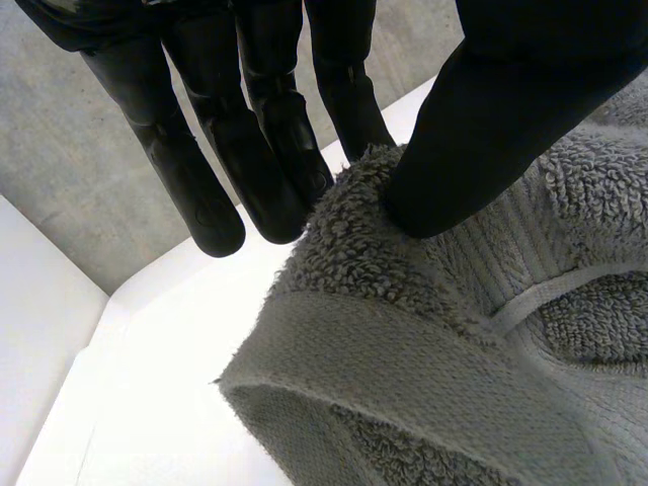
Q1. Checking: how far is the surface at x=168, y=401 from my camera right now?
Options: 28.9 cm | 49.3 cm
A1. 28.9 cm

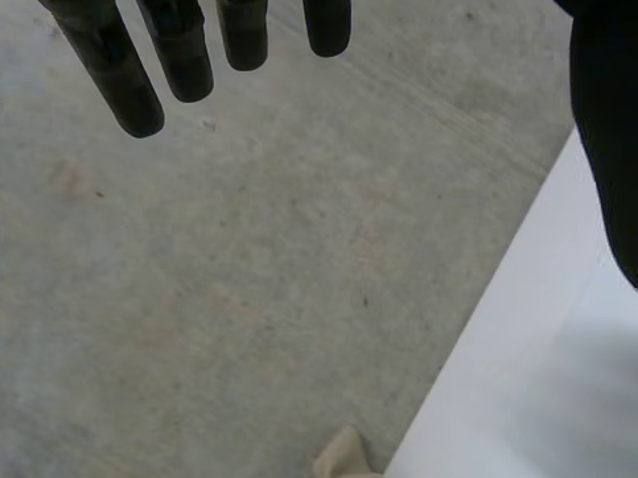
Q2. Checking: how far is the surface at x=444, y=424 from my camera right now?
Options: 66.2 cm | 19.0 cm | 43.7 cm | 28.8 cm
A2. 43.7 cm

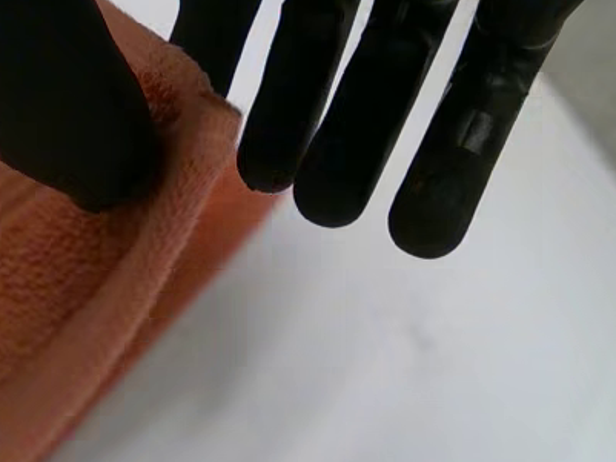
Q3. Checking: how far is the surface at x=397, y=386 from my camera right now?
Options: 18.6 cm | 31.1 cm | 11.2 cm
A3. 31.1 cm

